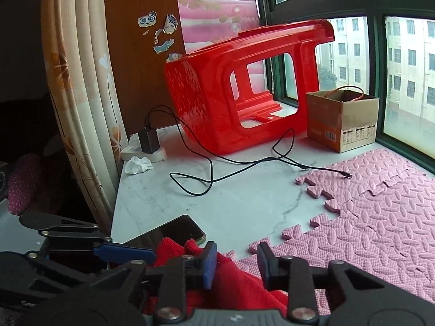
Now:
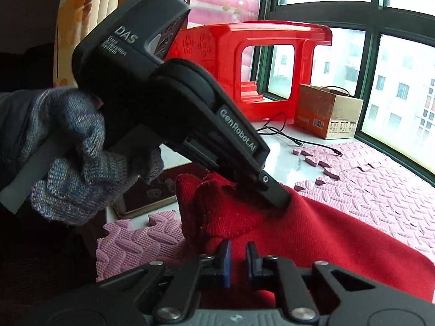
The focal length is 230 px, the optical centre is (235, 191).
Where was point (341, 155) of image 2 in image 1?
[350, 176]
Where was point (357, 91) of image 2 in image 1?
[372, 86]
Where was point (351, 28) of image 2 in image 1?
[352, 16]
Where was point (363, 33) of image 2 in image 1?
[365, 19]
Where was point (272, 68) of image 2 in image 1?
[286, 71]
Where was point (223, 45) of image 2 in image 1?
[207, 76]
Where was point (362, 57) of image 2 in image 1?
[370, 48]
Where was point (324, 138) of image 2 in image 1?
[338, 151]
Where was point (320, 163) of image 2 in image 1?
[323, 193]
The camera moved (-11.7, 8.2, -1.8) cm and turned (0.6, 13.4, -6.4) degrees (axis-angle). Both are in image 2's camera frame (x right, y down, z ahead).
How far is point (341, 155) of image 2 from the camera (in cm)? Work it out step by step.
Same point in image 1: (350, 176)
Lens distortion: too large to triangulate
Depth by eye ≈ 50.3 cm
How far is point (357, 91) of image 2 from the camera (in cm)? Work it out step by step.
Same point in image 1: (372, 86)
Lens distortion: too large to triangulate
Depth by eye ≈ 65.1 cm
